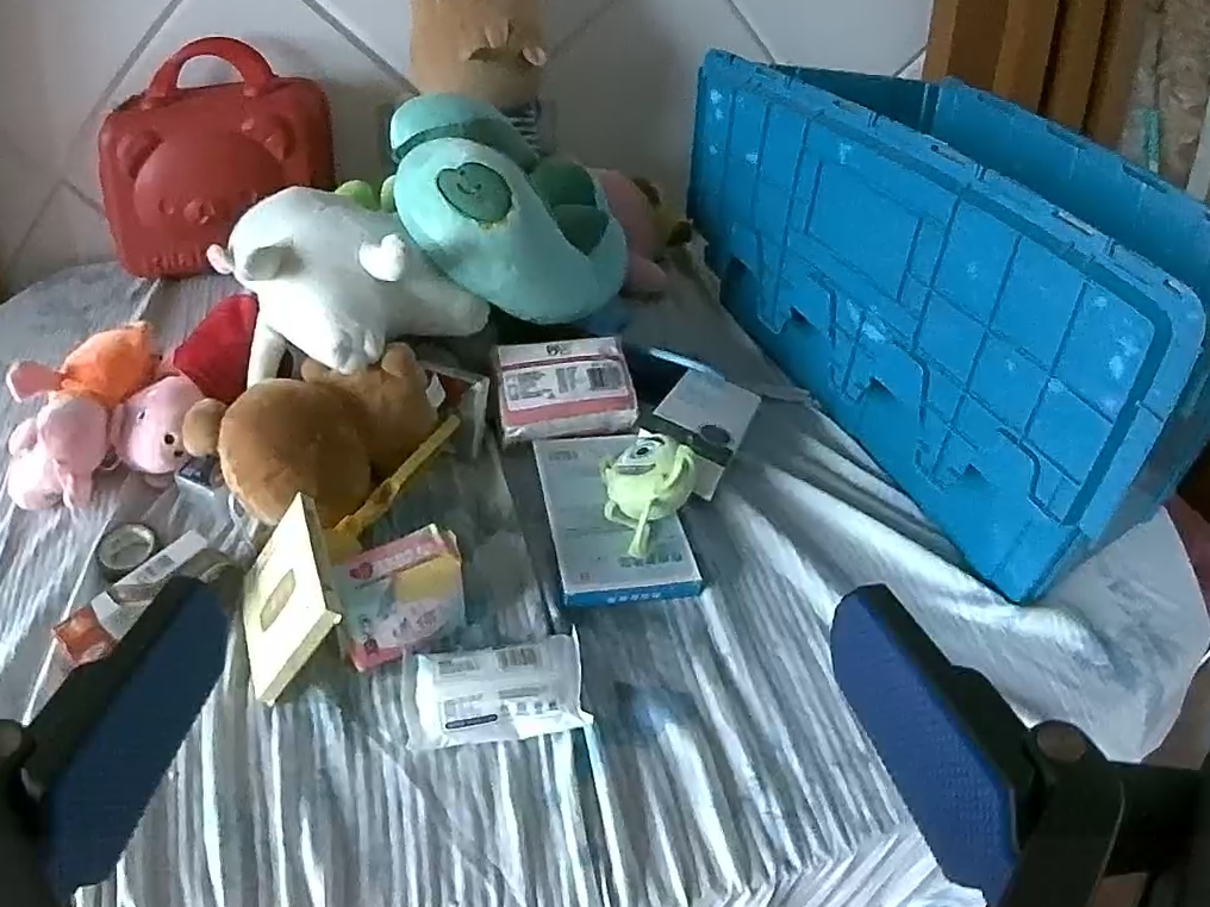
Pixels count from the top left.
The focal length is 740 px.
Compared with the red case at (216, 191), which side is the teal plush at (513, 226) on in the image, left or right?
A: right
B: left
A
Would a person carrying the red case at (216, 191) over to the white packet have to move it toward the right or the left side of the photo?
A: left
B: right
B
what sideways direction should the pink plush at (73, 441) move in to be centred in the image horizontally?
A: left
B: right
B
Is the small green toy to the right of the brown bear or to the left of it, in the image?
A: right
B: left
A
If the pink-and-white box at (567, 387) were slid to the teal plush at (513, 226), which way would it move in the image, down or up?
A: down
B: up
B
The red case at (216, 191) won't move. To reach it, does the tall brown plush at (478, 0) go up or down in the image?
A: up
B: down
B
